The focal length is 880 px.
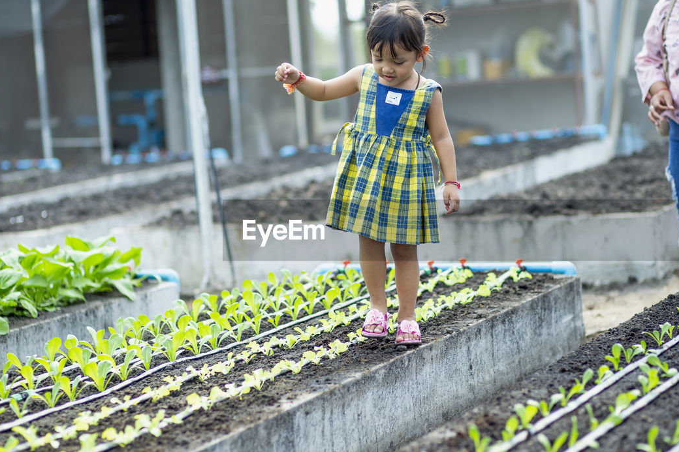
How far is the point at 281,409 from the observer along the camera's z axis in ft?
8.00

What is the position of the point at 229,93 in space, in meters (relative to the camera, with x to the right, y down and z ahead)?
(-1.54, -1.85, 12.26)

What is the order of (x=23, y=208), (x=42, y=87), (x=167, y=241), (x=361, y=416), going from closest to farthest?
(x=361, y=416) < (x=167, y=241) < (x=23, y=208) < (x=42, y=87)

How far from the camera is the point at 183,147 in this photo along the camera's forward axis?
13.5 meters

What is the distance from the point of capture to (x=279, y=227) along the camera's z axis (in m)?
5.76

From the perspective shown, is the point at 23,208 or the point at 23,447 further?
the point at 23,208

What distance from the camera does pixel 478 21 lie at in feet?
41.6

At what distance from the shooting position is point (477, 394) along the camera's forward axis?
10.7 feet

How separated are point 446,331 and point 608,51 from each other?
10.0 m

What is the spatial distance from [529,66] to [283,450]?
34.4 ft

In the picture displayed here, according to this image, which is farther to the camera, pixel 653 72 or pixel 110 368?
pixel 653 72

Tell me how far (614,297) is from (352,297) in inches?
71.4

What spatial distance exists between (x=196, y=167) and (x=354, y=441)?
2.94 m

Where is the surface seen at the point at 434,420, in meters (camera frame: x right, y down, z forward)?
(0.33, 0.68, 3.03)

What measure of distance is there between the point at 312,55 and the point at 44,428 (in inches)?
411

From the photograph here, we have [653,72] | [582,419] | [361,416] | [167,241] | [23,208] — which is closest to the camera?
[582,419]

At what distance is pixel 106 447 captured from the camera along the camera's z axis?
2.24m

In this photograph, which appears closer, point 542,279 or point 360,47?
point 542,279

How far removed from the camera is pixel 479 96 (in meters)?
12.8

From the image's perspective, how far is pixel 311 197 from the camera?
6965mm

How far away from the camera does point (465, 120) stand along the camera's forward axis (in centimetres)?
1295

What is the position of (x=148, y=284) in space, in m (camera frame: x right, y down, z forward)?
(-0.93, 0.29, 4.29)

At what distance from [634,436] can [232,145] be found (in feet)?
35.3
